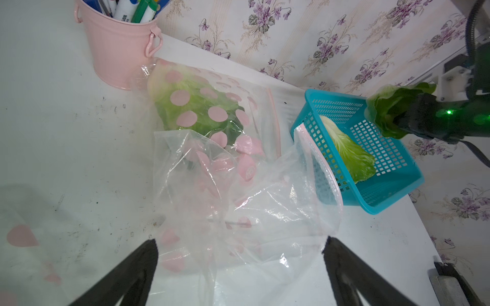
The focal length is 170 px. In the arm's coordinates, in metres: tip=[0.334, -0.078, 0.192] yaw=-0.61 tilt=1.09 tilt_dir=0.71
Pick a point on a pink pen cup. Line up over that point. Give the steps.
Pink pen cup: pixel (119, 52)
Where the gripper would land: (185, 258)
Gap right in the picture: about -0.146 m
Gap up in the picture: about 0.235 m
Picture right, in the arm's axes = (cos(yaw), sin(yaw)) = (cos(-0.61), sin(-0.61)) = (0.820, -0.573)
Picture up, in the arm's axes = (-sin(yaw), cos(yaw)) = (0.573, 0.820)
Move = gap right * picture right + gap up * picture up = -0.146 * (0.820, -0.573) + 0.235 * (0.573, 0.820) = (0.015, 0.276) m
Target = tip + move = (0.334, -0.078) + (0.015, 0.276) = (0.349, 0.198) m
Distance to move = sqrt(0.015^2 + 0.276^2) = 0.276 m
Lined up already (within 0.02 m)? 0.276 >= 0.02, so no
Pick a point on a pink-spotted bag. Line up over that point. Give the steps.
Pink-spotted bag: pixel (254, 87)
Where the gripper would land: (185, 258)
Gap right in the picture: about 0.120 m
Gap up in the picture: about 0.383 m
Picture right, in the arm's axes = (cos(yaw), sin(yaw)) = (cos(-0.61), sin(-0.61)) = (0.820, -0.573)
Picture up, in the arm's axes = (-sin(yaw), cos(yaw)) = (0.573, 0.820)
Move = gap right * picture right + gap up * picture up = 0.120 * (0.820, -0.573) + 0.383 * (0.573, 0.820) = (0.318, 0.245) m
Target = tip + move = (0.334, -0.078) + (0.318, 0.245) = (0.652, 0.167) m
Distance to move = sqrt(0.318^2 + 0.245^2) = 0.401 m
Lined up already (within 0.02 m)? 0.401 >= 0.02, so no
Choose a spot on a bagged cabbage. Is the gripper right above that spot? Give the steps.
Bagged cabbage: pixel (196, 106)
Where the gripper would land: (185, 258)
Gap right in the picture: about -0.032 m (as if seen from straight overhead; perspective puts the point's pixel right of the landing spot)
Gap up in the picture: about 0.157 m
Picture right, in the arm's axes = (cos(yaw), sin(yaw)) = (cos(-0.61), sin(-0.61)) = (0.820, -0.573)
Picture up, in the arm's axes = (-sin(yaw), cos(yaw)) = (0.573, 0.820)
Move = gap right * picture right + gap up * picture up = -0.032 * (0.820, -0.573) + 0.157 * (0.573, 0.820) = (0.064, 0.147) m
Target = tip + move = (0.334, -0.078) + (0.064, 0.147) = (0.398, 0.069) m
Distance to move = sqrt(0.064^2 + 0.147^2) = 0.160 m
Lined up (within 0.02 m)? 0.160 >= 0.02, so no
